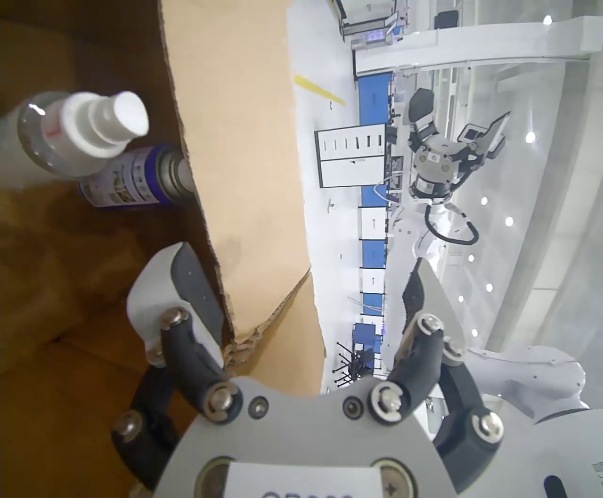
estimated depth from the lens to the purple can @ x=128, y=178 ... 14.6 cm
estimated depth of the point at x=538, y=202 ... 409.0 cm
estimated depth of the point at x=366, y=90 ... 453.6 cm
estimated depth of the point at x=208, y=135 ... 11.0 cm
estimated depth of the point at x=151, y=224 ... 21.9 cm
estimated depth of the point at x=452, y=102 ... 468.2 cm
